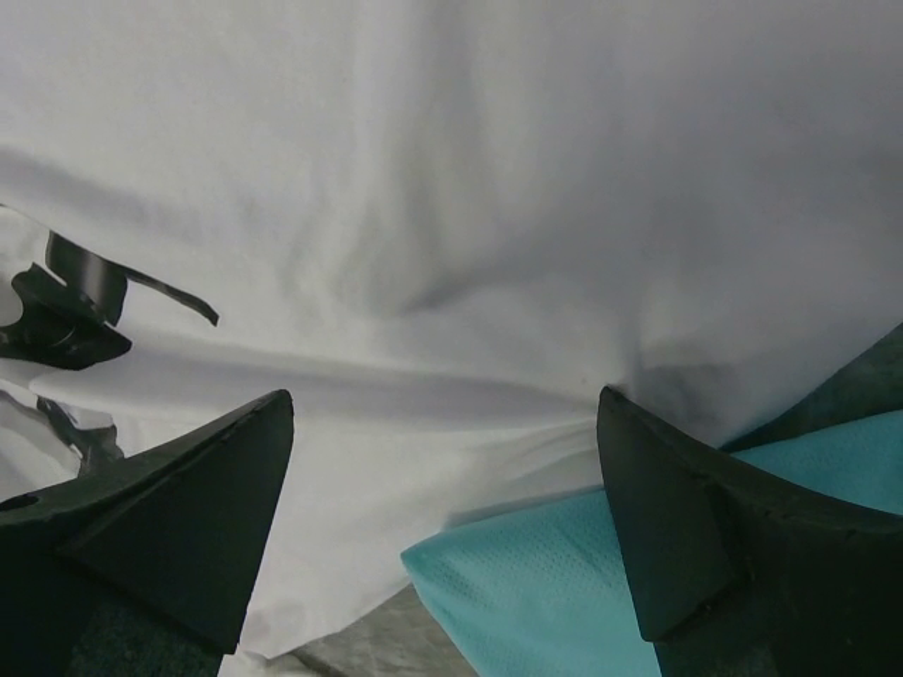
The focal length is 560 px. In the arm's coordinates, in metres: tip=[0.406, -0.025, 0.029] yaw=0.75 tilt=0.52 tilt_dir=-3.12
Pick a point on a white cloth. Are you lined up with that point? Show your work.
White cloth: pixel (453, 217)
Where the gripper would land: (474, 363)
Gap right in the image ≈ -0.007 m
Gap up in the image ≈ 0.044 m
Image right, in the arm's axes = (cos(yaw), sin(yaw)) = (cos(0.75), sin(0.75)) = (0.732, 0.682)
Image up, in the arm's axes = (-sin(yaw), cos(yaw)) = (-0.682, 0.732)
Move = gap right × image right + gap up × image up = -0.007 × (0.732, 0.682) + 0.044 × (-0.682, 0.732) = (-0.035, 0.027) m
New position = tip + move = (0.406, -0.025) + (-0.035, 0.027) = (0.371, 0.002) m
Length of the move = √((-0.035)² + 0.027²) = 0.044 m
Lined up (within 0.02 m)? 0.044 ≥ 0.02, so no
